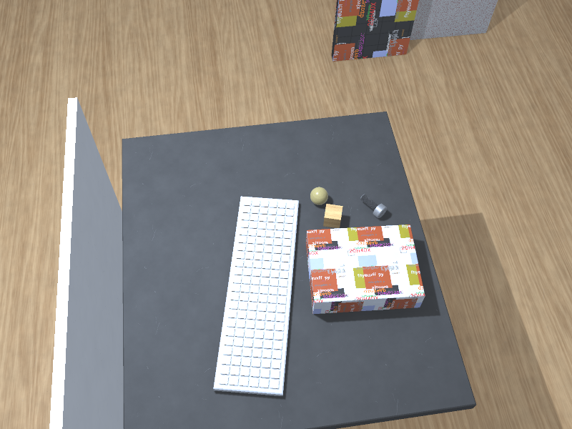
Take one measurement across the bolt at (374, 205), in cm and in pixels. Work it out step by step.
Physical span ≈ 6.5 cm
Endpoints: (363, 194), (383, 214)
Apparent span = √((383 - 363)² + (214 - 194)²) = 28 px
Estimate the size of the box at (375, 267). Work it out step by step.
Physical span ≈ 22.1 cm
Endpoints: (309, 272), (418, 265)
Apparent span = √((418 - 309)² + (272 - 265)²) = 109 px
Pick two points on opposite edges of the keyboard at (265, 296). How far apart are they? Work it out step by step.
Physical span ≈ 12.7 cm
Endpoints: (227, 293), (290, 298)
Apparent span = √((290 - 227)² + (298 - 293)²) = 63 px
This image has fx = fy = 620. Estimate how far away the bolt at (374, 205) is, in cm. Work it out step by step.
Distance = focal length × physical span / apparent span = 620 × 6.5 / 28 = 143.9 cm
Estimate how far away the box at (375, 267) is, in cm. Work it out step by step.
Distance = focal length × physical span / apparent span = 620 × 22.1 / 109 = 125.7 cm
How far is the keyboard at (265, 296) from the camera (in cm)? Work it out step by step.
Distance = focal length × physical span / apparent span = 620 × 12.7 / 63 = 125.0 cm
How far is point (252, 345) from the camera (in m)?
1.195
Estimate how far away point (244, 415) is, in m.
1.141
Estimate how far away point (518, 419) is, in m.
1.815
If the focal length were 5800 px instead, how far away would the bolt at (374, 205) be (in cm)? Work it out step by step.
Distance = focal length × physical span / apparent span = 5800 × 6.5 / 28 = 1346.4 cm
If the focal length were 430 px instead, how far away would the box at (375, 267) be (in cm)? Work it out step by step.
Distance = focal length × physical span / apparent span = 430 × 22.1 / 109 = 87.2 cm
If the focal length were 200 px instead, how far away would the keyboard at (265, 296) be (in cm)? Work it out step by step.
Distance = focal length × physical span / apparent span = 200 × 12.7 / 63 = 40.3 cm
